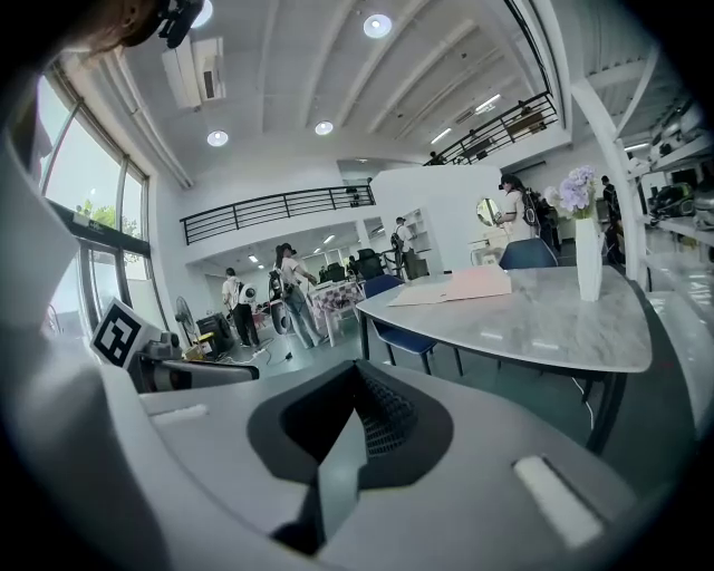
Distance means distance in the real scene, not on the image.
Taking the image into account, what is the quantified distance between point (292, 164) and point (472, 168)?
5.213m

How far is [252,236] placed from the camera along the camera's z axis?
4.296 meters

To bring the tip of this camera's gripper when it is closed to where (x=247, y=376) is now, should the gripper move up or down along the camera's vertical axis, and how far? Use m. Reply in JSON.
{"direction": "down", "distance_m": 0.046}

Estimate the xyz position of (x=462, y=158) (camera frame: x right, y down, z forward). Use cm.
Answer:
(326.5, -373.7, 412.5)

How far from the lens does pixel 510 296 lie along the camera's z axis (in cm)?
46.9

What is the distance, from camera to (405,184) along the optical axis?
4.429 m

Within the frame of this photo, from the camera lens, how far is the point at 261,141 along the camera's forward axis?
14.133 ft

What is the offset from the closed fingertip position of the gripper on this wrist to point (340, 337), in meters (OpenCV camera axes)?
(-0.249, 0.837, 2.355)

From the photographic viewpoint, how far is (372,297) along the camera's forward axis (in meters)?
1.120

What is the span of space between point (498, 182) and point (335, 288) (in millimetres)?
3715

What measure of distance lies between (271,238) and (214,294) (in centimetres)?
306.6

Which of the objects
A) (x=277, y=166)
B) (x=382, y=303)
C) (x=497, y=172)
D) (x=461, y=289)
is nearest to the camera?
(x=461, y=289)

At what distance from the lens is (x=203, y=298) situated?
418.1 centimetres

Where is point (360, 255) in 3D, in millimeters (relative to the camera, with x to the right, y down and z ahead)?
(48, -350, 2597)

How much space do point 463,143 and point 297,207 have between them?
5.878m

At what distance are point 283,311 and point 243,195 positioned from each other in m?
4.160

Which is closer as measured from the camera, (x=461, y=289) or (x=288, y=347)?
(x=461, y=289)

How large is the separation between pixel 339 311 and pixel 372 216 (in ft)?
14.835

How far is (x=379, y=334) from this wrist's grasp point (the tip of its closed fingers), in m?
1.131

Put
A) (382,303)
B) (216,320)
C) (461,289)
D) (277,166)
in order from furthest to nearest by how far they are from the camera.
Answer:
(277,166)
(216,320)
(382,303)
(461,289)

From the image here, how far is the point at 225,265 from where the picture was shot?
5522mm

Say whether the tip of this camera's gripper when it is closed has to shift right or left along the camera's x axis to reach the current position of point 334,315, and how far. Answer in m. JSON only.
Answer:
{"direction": "left", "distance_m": 0.298}

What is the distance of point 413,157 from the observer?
6778 mm

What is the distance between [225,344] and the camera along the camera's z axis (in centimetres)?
311.4

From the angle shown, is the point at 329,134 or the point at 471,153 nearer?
the point at 471,153

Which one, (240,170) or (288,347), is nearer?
(288,347)

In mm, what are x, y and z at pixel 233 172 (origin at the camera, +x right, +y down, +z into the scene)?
(-3862, -3309, 4042)
